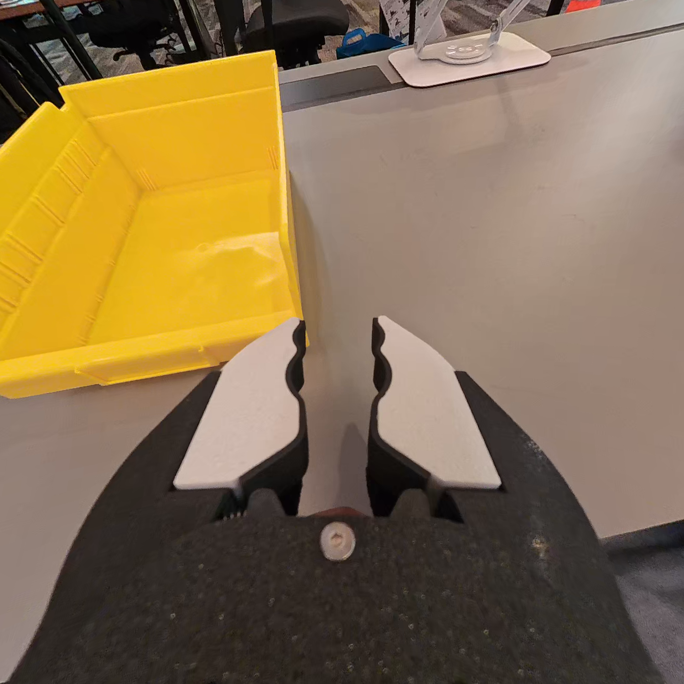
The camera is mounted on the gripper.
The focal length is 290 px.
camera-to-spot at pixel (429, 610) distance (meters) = 0.042
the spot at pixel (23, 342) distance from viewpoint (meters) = 0.197
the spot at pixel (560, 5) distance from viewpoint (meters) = 1.939
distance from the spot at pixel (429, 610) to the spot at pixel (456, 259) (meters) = 0.255
